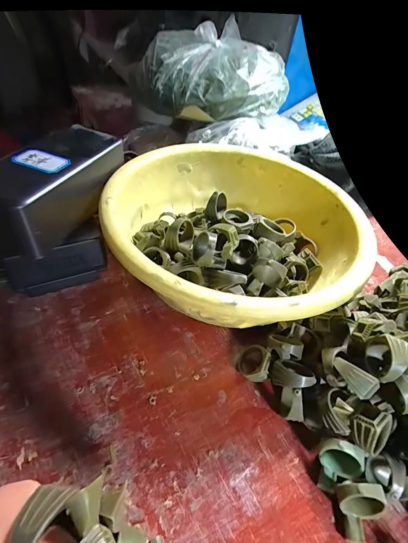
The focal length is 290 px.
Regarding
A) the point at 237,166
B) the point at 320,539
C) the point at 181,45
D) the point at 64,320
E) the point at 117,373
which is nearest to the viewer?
the point at 320,539

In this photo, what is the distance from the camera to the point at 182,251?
227 mm

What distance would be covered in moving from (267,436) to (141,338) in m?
0.117

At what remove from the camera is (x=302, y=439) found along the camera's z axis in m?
0.197

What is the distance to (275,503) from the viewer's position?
171mm

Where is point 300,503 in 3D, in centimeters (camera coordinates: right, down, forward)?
(5.8, 13.9, 17.2)

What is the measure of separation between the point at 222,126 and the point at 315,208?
163 mm

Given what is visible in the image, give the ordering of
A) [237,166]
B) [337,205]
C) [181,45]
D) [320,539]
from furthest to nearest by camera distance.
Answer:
[181,45] > [237,166] > [337,205] > [320,539]

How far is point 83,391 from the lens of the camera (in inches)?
7.88

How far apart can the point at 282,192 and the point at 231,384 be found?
0.737 feet

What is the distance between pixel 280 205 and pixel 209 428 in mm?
251

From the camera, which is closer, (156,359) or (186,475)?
(186,475)

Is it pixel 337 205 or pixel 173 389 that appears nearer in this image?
pixel 173 389

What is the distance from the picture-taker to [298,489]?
0.581ft

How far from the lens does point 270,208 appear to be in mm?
348

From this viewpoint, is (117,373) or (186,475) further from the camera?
(117,373)

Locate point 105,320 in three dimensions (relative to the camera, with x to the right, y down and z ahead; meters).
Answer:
(-0.083, 0.042, 0.244)

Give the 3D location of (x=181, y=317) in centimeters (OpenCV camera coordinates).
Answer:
(-1.9, 4.0, 25.1)

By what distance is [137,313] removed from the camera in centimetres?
25.3

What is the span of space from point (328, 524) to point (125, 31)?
1.165m

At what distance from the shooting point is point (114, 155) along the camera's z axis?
262mm

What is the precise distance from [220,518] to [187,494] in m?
0.022

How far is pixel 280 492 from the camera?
17.5 cm
